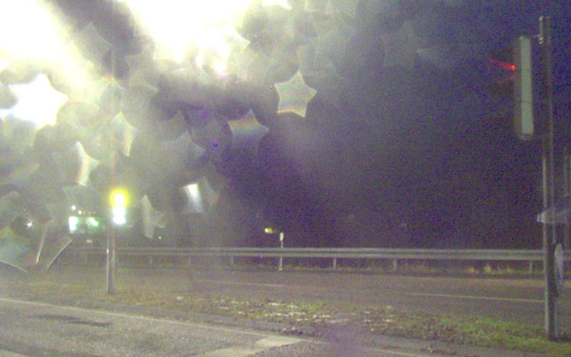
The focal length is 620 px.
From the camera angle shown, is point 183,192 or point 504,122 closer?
point 504,122

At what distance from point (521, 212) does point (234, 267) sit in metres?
12.4

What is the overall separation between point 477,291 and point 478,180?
34.1 ft

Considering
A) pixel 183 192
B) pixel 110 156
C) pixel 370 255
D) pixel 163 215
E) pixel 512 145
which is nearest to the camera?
pixel 512 145

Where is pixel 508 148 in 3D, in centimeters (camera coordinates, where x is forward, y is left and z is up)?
(763, -264, 34)

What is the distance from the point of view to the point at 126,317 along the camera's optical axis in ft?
32.0

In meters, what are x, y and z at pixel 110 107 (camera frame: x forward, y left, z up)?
(12.15, 3.46, 1.36)

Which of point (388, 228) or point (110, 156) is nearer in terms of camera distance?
point (110, 156)

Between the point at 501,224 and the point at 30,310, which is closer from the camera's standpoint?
the point at 30,310

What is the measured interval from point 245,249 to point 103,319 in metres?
17.6

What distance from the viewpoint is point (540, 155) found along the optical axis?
7410 mm

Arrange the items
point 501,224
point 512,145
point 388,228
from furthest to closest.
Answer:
point 388,228 → point 501,224 → point 512,145

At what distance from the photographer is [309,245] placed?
25329 millimetres

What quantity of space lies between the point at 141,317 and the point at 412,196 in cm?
6970

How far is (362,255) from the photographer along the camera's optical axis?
2034 centimetres

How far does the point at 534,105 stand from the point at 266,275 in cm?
1301

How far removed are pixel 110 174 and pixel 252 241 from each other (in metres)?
14.6

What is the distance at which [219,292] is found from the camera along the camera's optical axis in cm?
1362

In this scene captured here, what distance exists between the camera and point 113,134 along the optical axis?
12.2m

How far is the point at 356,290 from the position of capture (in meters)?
13.8

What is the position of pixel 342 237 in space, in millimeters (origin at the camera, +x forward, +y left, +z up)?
(24113, -2197, -2222)

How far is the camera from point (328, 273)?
20.6 metres

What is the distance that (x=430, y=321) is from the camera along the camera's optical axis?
8128 millimetres
